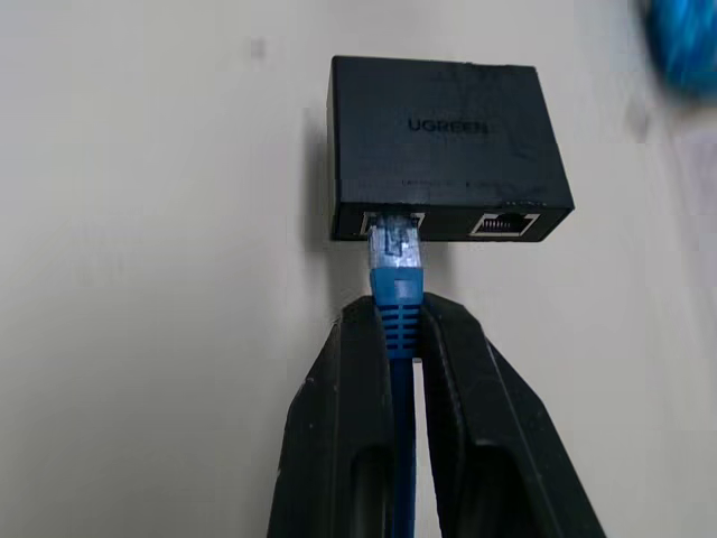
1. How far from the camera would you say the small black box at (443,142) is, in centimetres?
approx. 10.2 cm
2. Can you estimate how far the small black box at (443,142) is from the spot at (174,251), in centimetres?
approx. 7.6 cm
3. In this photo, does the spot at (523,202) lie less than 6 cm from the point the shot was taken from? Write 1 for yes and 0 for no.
0
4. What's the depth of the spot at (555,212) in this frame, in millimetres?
approx. 103 mm
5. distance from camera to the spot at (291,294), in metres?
approx. 0.134 m
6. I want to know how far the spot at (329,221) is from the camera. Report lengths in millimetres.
approx. 107 mm
